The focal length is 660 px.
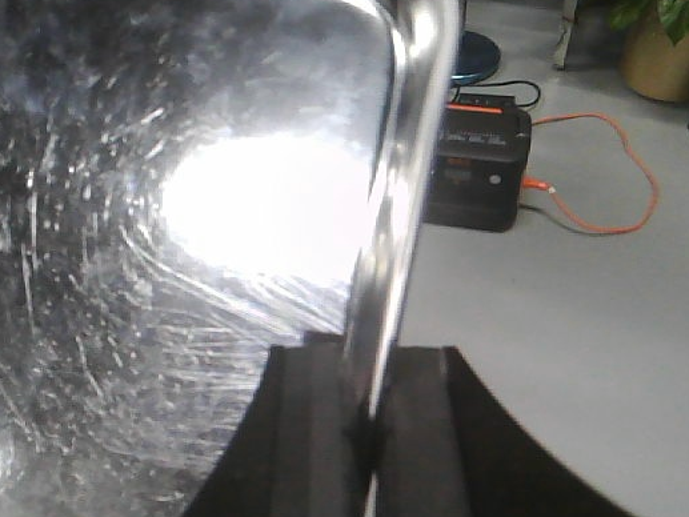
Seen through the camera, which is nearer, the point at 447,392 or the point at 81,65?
the point at 447,392

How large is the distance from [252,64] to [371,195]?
0.133 ft

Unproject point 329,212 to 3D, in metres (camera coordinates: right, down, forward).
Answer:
(-0.003, -0.010, 0.144)

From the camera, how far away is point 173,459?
0.153 m

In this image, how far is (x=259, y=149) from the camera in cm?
14.4

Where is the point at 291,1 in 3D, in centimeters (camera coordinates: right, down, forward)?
(-1.3, -6.4, 16.0)

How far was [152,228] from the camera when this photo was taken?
0.146 meters

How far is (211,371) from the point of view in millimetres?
147

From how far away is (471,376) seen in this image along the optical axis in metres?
0.104

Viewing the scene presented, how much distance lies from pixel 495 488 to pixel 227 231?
85mm

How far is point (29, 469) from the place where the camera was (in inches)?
6.13

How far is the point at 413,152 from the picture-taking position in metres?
0.149

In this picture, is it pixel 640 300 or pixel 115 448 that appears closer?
pixel 115 448

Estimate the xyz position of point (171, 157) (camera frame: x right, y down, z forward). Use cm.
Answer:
(-3.8, -2.2, 14.6)

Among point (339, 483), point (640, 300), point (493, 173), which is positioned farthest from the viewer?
point (493, 173)

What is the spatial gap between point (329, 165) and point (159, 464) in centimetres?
7.7

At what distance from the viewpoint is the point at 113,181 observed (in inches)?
5.81

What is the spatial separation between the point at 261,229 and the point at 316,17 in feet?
0.177

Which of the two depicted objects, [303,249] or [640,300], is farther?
[640,300]

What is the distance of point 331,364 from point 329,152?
5.1cm

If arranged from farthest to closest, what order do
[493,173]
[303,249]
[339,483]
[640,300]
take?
[493,173]
[640,300]
[303,249]
[339,483]

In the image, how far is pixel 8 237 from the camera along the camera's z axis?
0.159m
